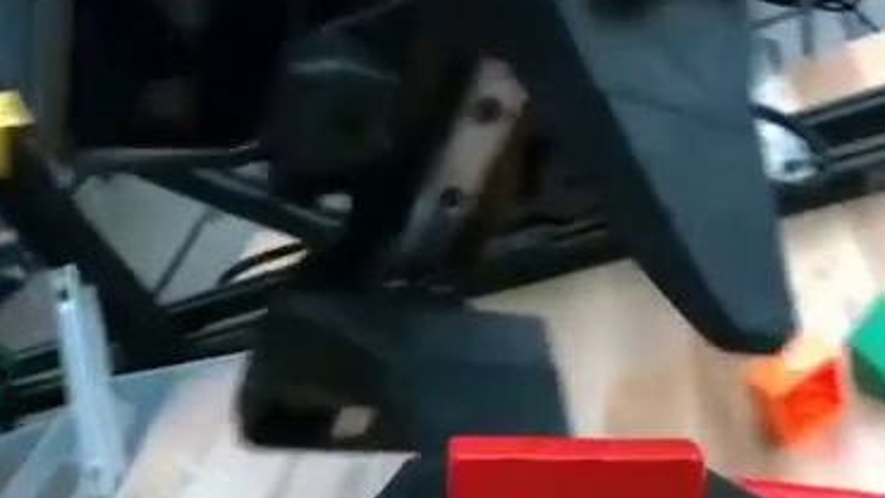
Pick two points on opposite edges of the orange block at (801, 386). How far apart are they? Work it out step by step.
Real size ~ 3.8 cm
Opposite edges: (755, 410), (839, 368)
Size in the image = sqrt((839 - 755)**2 + (410 - 368)**2) = 94 px
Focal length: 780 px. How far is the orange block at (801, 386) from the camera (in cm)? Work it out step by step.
Depth = focal length * real size / size in the image = 780 * 3.8 / 94 = 31.5 cm
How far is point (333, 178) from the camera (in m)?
0.161
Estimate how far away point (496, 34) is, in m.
0.112
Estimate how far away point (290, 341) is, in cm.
16.2
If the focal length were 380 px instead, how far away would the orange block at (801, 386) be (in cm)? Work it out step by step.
Depth = focal length * real size / size in the image = 380 * 3.8 / 94 = 15.4 cm
